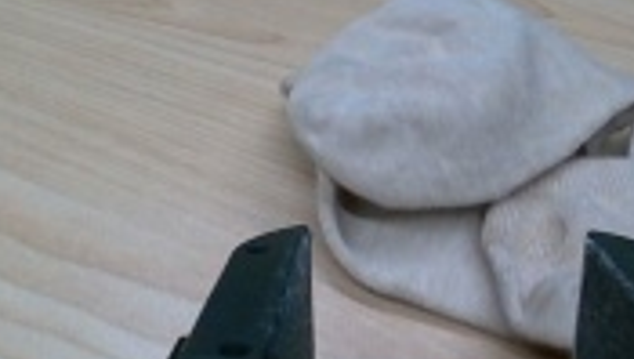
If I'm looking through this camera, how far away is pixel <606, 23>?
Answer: about 0.286m
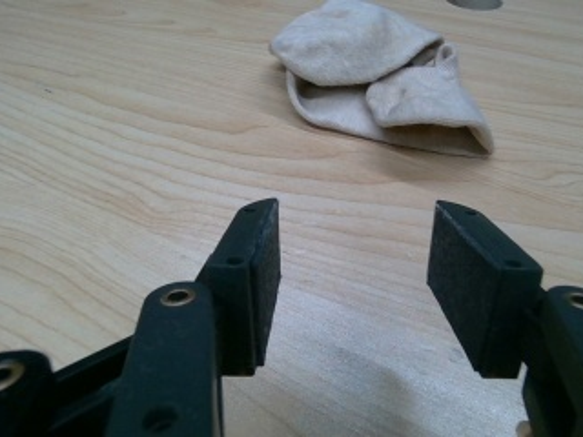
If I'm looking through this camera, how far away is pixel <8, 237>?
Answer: about 0.171m
